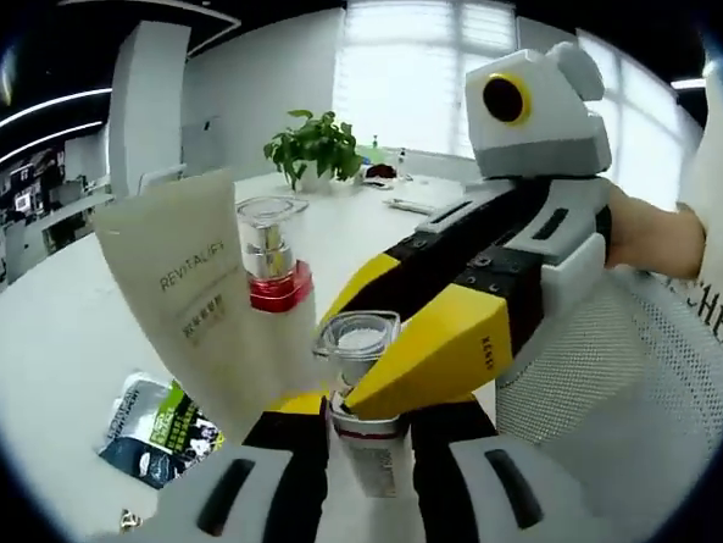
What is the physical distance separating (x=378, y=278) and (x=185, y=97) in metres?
4.214

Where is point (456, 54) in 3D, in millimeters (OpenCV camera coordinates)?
(873, -1985, 1615)

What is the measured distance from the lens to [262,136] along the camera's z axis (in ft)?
7.978

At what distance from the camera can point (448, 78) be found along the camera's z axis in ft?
5.774

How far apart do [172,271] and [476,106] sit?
0.492 feet

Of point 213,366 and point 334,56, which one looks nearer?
point 213,366

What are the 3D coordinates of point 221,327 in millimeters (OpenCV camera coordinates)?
(-52, 21, 85)

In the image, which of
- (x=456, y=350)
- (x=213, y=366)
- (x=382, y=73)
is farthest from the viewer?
(x=382, y=73)

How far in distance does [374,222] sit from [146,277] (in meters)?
0.610

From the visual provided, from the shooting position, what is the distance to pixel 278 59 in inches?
79.19

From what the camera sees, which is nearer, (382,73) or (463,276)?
(463,276)

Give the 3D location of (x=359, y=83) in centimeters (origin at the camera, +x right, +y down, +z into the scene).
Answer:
(-2.8, -179.0, 199.3)

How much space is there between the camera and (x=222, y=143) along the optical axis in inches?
100.86

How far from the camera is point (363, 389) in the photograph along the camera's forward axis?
0.217 feet

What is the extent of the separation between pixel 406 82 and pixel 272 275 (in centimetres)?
251.3

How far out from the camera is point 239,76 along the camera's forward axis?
2170 mm

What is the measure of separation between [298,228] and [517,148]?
525 millimetres

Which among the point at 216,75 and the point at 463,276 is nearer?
the point at 463,276

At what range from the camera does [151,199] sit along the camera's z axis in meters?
0.052

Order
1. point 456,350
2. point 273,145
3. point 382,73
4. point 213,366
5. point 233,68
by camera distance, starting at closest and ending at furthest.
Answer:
point 456,350 → point 213,366 → point 273,145 → point 382,73 → point 233,68

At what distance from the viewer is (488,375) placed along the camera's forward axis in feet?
0.206

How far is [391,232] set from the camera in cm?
58.3

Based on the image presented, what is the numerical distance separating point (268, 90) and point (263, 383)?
10.057 feet
